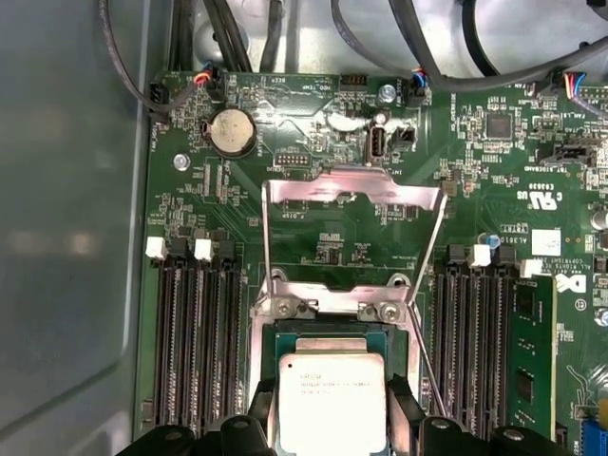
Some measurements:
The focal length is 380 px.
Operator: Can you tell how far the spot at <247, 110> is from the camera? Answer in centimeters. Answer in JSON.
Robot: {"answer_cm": 17.6}
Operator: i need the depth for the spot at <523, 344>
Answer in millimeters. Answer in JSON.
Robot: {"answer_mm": 152}
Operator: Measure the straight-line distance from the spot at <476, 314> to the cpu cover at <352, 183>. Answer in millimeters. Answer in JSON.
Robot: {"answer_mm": 91}
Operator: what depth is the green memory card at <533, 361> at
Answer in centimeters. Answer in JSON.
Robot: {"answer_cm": 14.6}
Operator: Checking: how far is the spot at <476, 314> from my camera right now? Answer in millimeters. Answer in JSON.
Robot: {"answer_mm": 165}
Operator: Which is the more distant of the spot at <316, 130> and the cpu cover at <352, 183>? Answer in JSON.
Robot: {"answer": "spot at <316, 130>"}
